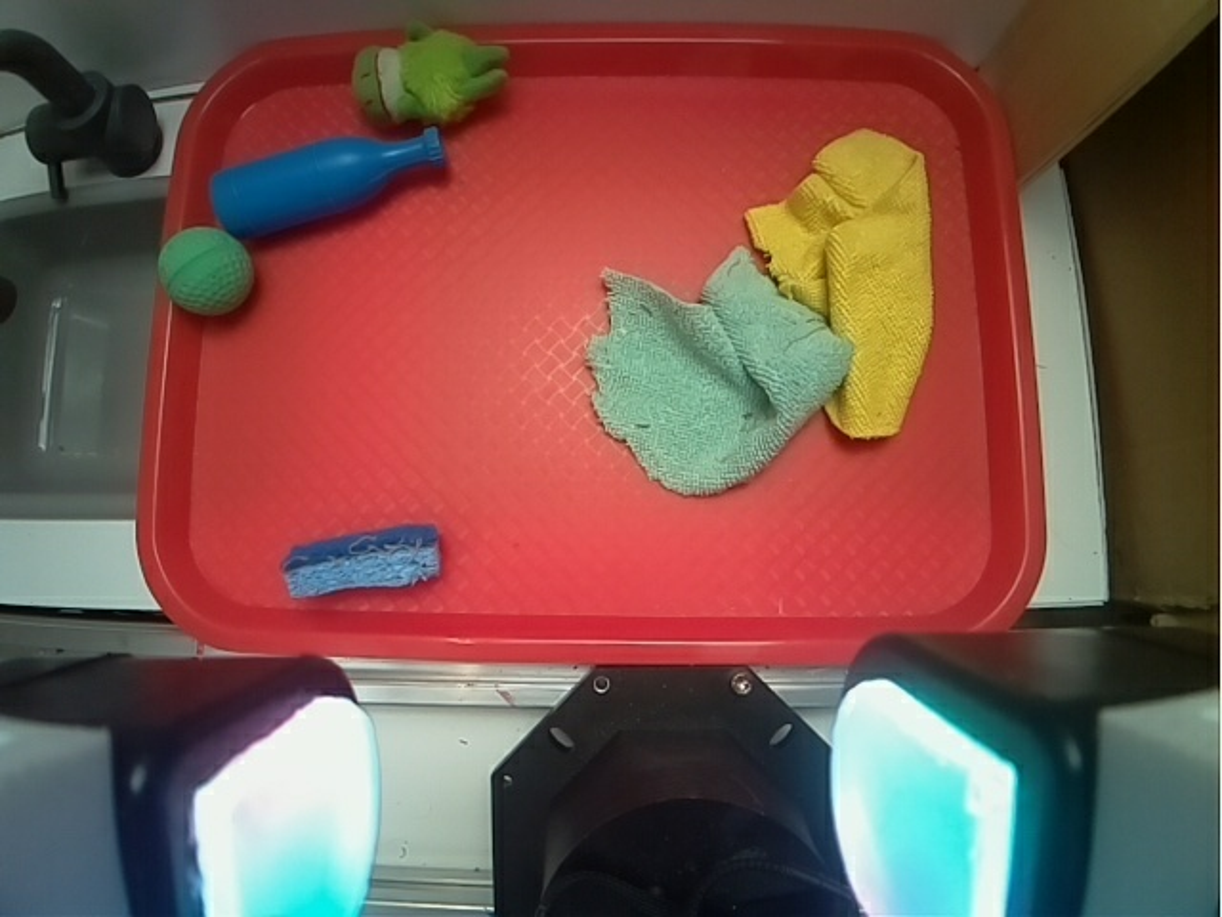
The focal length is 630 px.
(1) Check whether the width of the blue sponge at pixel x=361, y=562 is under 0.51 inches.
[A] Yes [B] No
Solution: B
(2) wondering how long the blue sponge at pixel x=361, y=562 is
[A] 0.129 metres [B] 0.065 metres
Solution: B
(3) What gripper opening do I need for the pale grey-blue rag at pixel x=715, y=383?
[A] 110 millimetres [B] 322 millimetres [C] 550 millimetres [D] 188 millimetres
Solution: A
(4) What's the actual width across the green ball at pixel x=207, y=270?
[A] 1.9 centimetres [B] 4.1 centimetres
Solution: B
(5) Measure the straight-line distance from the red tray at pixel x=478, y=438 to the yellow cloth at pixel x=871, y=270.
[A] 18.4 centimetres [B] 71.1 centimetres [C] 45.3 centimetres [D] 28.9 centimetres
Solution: A
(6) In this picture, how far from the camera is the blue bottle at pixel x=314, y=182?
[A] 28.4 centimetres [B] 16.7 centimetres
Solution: A
